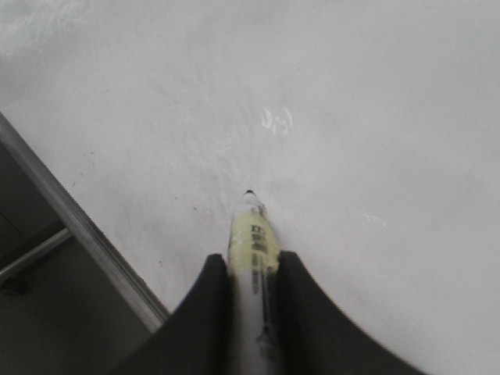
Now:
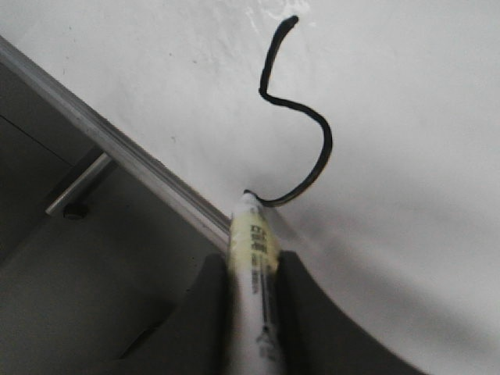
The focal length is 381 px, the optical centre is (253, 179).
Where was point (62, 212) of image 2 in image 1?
[1, 286]
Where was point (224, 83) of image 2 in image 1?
[216, 231]
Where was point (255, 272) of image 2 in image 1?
moved
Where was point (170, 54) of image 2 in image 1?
[176, 197]
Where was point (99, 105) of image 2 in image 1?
[100, 219]
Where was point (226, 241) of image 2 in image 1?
hidden
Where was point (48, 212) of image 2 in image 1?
out of view
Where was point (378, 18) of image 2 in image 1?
[337, 220]
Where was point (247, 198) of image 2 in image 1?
moved
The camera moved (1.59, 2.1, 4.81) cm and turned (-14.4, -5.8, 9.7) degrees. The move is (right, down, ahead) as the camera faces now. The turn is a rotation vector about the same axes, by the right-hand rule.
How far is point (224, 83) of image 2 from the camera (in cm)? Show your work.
Match in image 1: (216, 231)
Lens distortion: small
Corrected for the turn = (216, 231) rotated by (14.4, 5.8, -9.7) degrees = (256, 137)
Shift in y = 137 − 83 = 54 px
Pixels from centre = 137 − 179 = -42 px
Depth = (focal length × move down − pixels from centre × move ahead) / shift = (381 × 2.1 − (-42) × 4.81) / 54 = (800.1 − (-202.02)) / 54 = 1002.12 / 54 = 18.6 cm
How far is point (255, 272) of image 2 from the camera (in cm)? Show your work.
Match in image 1: it moved, so can't triangulate
Depth by eye ≈ 10.8 cm
